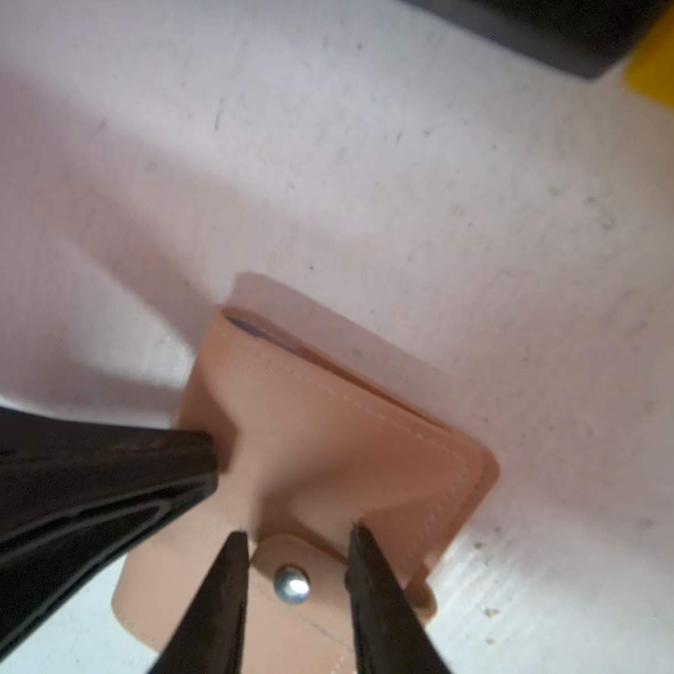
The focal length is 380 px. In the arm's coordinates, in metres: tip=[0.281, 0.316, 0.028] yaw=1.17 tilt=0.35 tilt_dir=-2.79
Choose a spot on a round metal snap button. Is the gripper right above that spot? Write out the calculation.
Round metal snap button: at (292, 583)
Going straight down, the gripper lands at: (310, 530)
Offset right in the picture ≈ -0.002 m
Offset up in the picture ≈ -0.010 m
Picture right, in the arm's axes = (cos(yaw), sin(yaw)) = (cos(1.17), sin(1.17)) = (0.390, 0.921)
Picture up, in the arm's axes = (-sin(yaw), cos(yaw)) = (-0.921, 0.390)
Move = offset right × picture right + offset up × picture up = -0.002 × (0.390, 0.921) + (-0.010) × (-0.921, 0.390) = (0.008, -0.006) m
Target = tip + move = (0.281, 0.316) + (0.008, -0.006) = (0.289, 0.310) m
Length of the move = √(0.008² + (-0.006)²) = 0.010 m
Lined up (within 0.02 m)? 0.010 < 0.02, so yes
